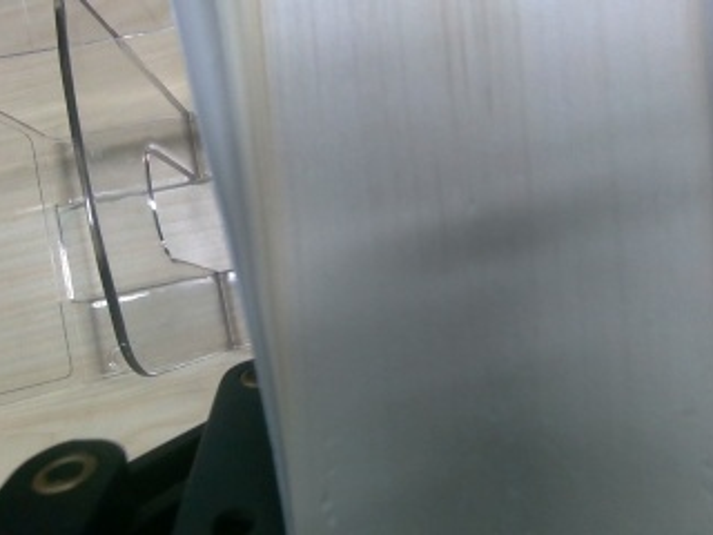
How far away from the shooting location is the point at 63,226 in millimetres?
283

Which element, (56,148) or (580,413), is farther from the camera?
(56,148)

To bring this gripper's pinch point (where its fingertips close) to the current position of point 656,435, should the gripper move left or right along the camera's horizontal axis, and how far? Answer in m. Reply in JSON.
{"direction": "right", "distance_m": 0.021}

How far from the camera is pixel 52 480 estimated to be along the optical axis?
0.205 ft

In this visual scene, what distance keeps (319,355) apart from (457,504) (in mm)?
25

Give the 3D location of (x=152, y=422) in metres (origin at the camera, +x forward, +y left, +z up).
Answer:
(0.277, 0.115, -0.088)

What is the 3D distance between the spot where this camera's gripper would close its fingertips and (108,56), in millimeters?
169

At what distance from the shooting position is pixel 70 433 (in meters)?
0.28

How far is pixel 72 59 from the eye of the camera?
165mm

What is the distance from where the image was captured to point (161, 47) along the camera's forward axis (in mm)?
288

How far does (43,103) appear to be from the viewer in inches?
11.28

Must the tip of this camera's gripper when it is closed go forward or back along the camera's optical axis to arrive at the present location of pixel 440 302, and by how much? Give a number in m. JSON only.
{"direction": "back", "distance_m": 0.055}

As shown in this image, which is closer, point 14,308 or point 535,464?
point 535,464

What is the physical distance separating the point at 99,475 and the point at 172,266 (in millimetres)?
232

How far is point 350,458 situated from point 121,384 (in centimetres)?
26.0

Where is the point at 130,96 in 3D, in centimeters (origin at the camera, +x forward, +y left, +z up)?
(28.4, 13.1, 9.9)

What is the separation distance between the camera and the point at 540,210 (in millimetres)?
55

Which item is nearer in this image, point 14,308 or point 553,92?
point 553,92

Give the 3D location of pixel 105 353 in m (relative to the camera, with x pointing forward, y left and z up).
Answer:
(0.279, 0.142, -0.049)

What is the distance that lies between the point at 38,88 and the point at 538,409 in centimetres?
33.2

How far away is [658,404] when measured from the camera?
0.06m

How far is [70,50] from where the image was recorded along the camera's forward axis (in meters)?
0.16

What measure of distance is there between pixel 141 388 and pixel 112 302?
13.7 cm

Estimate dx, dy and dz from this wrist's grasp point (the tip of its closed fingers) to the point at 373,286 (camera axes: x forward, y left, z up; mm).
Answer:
(-55, 14, 4)

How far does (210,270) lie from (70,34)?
141 mm
